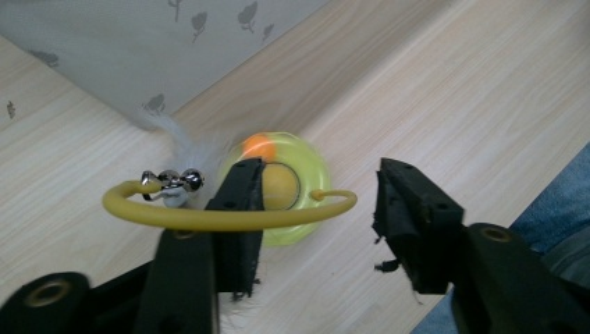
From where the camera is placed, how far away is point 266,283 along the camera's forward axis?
26.4 centimetres

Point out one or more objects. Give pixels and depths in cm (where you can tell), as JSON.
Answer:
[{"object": "yellow-green see-through disc", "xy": [311, 170]}, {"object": "white feather", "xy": [188, 142], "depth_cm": 27.5}, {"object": "thin yellow curved wand", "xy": [230, 220], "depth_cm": 7.2}, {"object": "large white fabric box", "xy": [105, 63], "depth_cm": 16.9}, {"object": "blue-clad leg", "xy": [555, 209], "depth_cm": 33.6}]

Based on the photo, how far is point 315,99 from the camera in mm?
293

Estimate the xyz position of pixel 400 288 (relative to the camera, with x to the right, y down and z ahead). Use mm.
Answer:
(95, 111, 274)

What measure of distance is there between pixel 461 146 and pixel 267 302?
0.780ft

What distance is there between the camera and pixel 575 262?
1.000ft

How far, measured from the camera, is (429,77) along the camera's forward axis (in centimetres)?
30.8

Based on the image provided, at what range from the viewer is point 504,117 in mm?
309

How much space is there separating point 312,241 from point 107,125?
0.211 m

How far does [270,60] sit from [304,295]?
0.221m

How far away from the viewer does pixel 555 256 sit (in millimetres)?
312

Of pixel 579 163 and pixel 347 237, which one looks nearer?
pixel 347 237

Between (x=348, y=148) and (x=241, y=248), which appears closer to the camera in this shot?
(x=241, y=248)

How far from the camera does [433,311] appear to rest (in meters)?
0.282

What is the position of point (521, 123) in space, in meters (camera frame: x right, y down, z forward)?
(0.234, -0.046, 0.310)

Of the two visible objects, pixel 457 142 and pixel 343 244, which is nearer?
pixel 343 244

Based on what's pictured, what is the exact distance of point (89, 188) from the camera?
261 millimetres

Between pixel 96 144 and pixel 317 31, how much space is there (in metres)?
0.234
